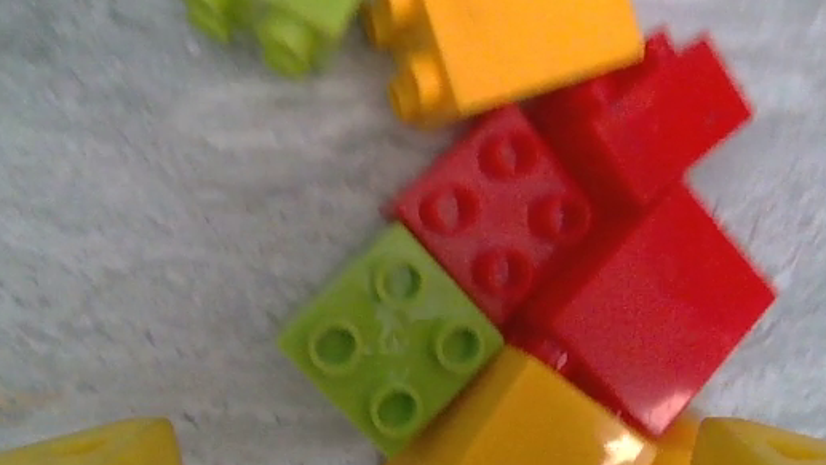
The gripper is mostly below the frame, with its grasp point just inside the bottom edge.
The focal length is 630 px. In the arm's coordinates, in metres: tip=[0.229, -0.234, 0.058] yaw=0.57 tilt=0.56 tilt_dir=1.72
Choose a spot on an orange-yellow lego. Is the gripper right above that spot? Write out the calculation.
Orange-yellow lego: pixel (499, 8)
Going straight down, the gripper lands at: (406, 418)
Gap right in the picture: about 0.014 m
Gap up in the picture: about 0.073 m
Picture right, in the arm's axes = (cos(yaw), sin(yaw)) = (cos(0.57), sin(0.57)) = (0.842, 0.540)
Picture up, in the arm's axes = (-sin(yaw), cos(yaw)) = (-0.540, 0.842)
Move = gap right * picture right + gap up * picture up = 0.014 * (0.842, 0.540) + 0.073 * (-0.540, 0.842) = (-0.028, 0.069) m
New position = tip + move = (0.229, -0.234) + (-0.028, 0.069) = (0.201, -0.165) m
Length of the move = sqrt((-0.028)^2 + 0.069^2) = 0.074 m
Lined up (within 0.02 m)? 0.074 >= 0.02, so no
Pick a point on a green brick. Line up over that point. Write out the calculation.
Green brick: pixel (392, 337)
Going straight down, the gripper lands at: (406, 418)
Gap right in the picture: about -0.002 m
Gap up in the picture: about 0.015 m
Picture right, in the arm's axes = (cos(yaw), sin(yaw)) = (cos(0.57), sin(0.57)) = (0.842, 0.540)
Picture up, in the arm's axes = (-sin(yaw), cos(yaw)) = (-0.540, 0.842)
Move = gap right * picture right + gap up * picture up = -0.002 * (0.842, 0.540) + 0.015 * (-0.540, 0.842) = (-0.010, 0.012) m
New position = tip + move = (0.229, -0.234) + (-0.010, 0.012) = (0.219, -0.222) m
Length of the move = sqrt((-0.010)^2 + 0.012^2) = 0.016 m
Lined up before the move (within 0.02 m)? 0.016 < 0.02, so yes
